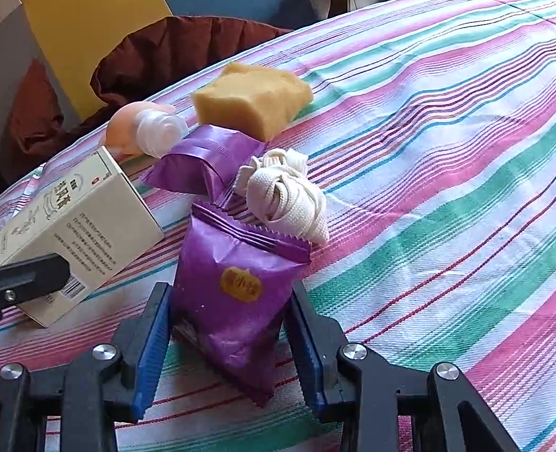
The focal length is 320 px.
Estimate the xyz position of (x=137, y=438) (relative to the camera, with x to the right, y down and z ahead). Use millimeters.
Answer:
(-51, 86, 98)

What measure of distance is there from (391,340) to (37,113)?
34.69 inches

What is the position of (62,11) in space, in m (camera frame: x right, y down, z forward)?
(-0.573, -0.596, 0.585)

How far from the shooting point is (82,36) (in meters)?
0.637

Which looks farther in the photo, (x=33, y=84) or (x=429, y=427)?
(x=33, y=84)

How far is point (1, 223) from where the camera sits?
0.890 feet

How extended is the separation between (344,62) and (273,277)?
0.757 feet

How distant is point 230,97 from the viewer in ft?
0.648

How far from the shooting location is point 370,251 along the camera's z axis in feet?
0.434

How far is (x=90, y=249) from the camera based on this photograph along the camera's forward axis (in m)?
0.145

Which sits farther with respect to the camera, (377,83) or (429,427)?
(377,83)

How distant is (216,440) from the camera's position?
94 mm

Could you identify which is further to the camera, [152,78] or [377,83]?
[152,78]

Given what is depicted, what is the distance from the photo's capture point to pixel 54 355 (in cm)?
13.3

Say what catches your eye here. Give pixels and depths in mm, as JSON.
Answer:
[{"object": "crinkly purple snack packet", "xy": [238, 296], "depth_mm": 99}]

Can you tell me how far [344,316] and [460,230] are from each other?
0.063 meters

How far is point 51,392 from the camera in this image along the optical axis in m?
0.056

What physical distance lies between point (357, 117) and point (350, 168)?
0.048m
